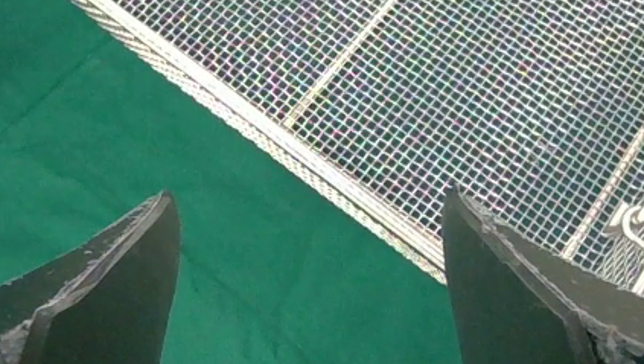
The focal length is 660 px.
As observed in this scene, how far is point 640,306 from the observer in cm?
8.7

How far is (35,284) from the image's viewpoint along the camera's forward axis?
94 millimetres

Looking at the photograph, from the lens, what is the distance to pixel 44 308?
0.277ft

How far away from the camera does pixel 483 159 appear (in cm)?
34.4

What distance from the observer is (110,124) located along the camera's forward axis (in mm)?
342

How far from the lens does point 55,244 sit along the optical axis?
12.79 inches

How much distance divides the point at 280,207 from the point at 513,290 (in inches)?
9.39

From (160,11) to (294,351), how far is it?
0.196 metres

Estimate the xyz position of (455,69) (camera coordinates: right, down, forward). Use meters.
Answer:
(0.073, -0.061, 0.354)

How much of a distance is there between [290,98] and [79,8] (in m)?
0.129

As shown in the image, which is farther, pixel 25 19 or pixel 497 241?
pixel 25 19

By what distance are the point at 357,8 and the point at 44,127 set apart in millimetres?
179

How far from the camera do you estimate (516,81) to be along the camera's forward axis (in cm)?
35.3

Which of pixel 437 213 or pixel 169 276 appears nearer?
pixel 169 276

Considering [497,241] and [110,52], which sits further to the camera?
[110,52]

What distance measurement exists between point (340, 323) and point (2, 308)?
24.4cm

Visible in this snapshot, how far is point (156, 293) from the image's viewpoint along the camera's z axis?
0.129m

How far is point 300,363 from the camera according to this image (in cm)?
31.3

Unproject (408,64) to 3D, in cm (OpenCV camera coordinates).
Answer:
(4.7, -6.4, 35.6)

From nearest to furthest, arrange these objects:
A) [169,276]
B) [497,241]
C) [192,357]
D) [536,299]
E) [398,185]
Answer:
1. [536,299]
2. [497,241]
3. [169,276]
4. [192,357]
5. [398,185]

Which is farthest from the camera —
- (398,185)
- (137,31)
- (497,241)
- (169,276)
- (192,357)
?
(398,185)

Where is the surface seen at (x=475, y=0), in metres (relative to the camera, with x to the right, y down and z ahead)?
(0.087, -0.103, 0.366)

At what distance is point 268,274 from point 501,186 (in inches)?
4.94
